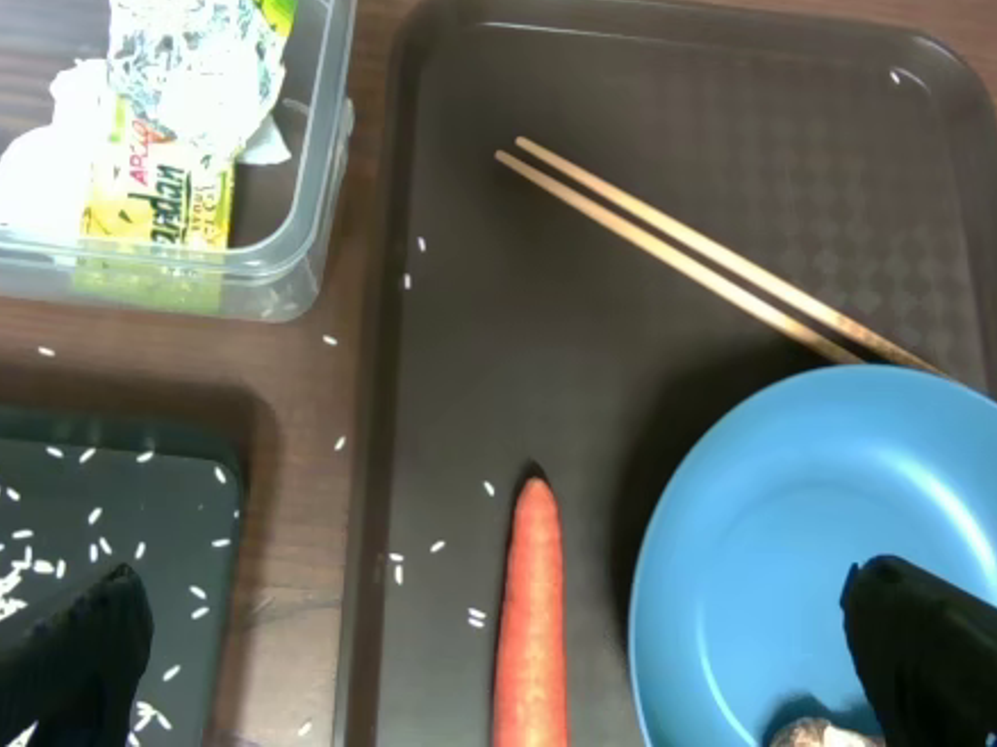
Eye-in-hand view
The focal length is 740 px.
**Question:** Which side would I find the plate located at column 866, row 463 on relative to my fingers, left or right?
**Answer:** right

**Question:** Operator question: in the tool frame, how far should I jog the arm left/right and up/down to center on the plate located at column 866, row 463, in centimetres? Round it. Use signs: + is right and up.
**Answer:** [16, -11]

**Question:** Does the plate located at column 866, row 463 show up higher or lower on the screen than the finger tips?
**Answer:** higher

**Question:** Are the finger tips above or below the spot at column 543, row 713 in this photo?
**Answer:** above

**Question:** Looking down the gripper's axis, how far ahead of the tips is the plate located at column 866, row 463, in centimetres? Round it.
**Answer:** 19

